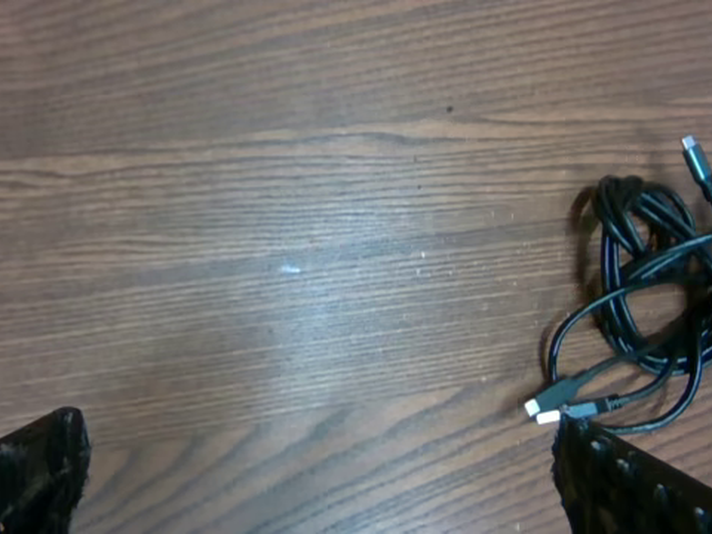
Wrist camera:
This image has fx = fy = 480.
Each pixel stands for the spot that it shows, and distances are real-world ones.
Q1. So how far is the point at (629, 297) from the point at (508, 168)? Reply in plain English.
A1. Around 113 mm, point to point.

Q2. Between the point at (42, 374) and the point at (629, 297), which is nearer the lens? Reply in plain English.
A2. I'd say the point at (42, 374).

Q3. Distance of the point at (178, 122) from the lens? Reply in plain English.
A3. 274 mm from the camera.

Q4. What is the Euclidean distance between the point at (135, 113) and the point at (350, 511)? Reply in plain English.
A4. Around 253 mm, point to point.

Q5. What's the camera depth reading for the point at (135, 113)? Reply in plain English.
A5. It's about 270 mm away.

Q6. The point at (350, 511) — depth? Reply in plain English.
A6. 260 mm.

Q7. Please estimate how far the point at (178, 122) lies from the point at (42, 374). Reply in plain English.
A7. Somewhere around 156 mm.

